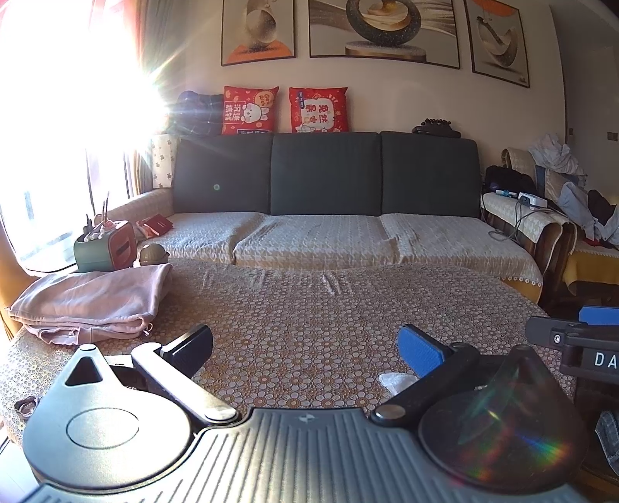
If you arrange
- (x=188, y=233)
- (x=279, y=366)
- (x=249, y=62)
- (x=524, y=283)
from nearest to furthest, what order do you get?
(x=279, y=366)
(x=524, y=283)
(x=188, y=233)
(x=249, y=62)

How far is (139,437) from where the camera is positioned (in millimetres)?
47

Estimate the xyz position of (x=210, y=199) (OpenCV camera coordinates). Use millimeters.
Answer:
(-554, -338, 1585)

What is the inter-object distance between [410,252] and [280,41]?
1.451m

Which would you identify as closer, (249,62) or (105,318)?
(105,318)

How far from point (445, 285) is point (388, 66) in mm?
1408

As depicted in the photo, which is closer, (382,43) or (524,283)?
(524,283)

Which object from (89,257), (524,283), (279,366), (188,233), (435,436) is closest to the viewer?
(435,436)

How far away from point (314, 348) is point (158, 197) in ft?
4.599

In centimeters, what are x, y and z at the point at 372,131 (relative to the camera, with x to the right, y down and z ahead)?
(38.6, -74.2, 155.5)

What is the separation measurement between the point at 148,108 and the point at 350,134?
122.1 cm

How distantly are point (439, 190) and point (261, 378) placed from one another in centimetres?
142.0

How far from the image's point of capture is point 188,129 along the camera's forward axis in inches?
59.60

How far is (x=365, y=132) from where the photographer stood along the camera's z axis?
5.121ft

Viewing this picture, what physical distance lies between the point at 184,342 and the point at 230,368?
35.9 centimetres

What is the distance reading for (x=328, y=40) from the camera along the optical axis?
136.1cm

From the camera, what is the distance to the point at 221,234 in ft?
3.957

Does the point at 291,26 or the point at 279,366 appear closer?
the point at 279,366

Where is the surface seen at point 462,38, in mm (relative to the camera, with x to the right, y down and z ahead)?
(982, -1387, 1222)

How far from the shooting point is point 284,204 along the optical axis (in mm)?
1547

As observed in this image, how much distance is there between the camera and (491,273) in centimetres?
98.7

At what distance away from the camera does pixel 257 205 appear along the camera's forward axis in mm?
1575

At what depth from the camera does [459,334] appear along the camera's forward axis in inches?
19.19
